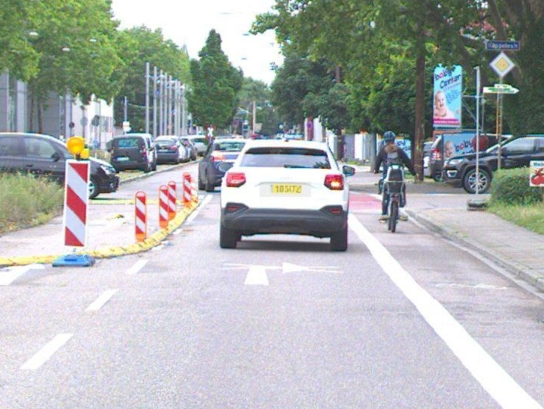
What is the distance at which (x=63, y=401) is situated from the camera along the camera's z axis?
15.8 metres

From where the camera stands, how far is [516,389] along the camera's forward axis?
56.7 feet

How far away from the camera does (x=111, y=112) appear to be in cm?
3154

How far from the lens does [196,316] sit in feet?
77.0

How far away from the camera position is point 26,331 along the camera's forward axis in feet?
70.8

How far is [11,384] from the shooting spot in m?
17.0

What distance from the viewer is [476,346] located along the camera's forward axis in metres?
20.7
